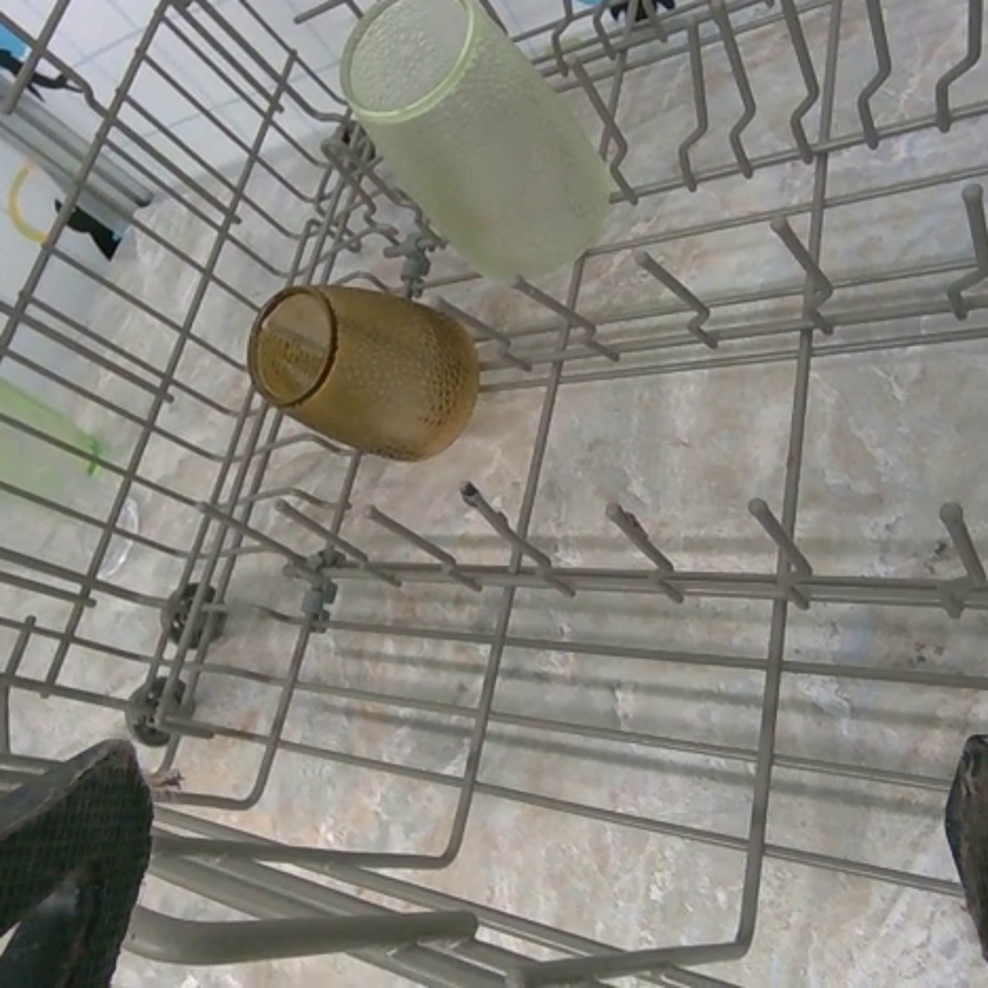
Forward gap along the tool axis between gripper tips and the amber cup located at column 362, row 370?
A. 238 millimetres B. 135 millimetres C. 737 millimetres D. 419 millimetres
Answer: A.
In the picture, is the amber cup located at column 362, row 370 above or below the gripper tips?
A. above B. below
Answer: A.
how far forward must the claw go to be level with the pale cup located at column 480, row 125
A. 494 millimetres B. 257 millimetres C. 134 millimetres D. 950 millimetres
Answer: B.
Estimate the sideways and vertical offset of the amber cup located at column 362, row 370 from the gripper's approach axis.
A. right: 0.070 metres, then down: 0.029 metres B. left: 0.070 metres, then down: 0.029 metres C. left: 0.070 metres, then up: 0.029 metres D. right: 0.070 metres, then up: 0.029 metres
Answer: B.
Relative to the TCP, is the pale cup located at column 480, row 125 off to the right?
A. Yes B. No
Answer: B.
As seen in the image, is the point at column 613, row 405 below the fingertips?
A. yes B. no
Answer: B.
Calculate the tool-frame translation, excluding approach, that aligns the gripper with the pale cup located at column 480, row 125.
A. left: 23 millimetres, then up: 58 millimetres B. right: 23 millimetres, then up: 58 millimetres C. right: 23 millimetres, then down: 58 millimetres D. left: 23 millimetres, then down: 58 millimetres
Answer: A.
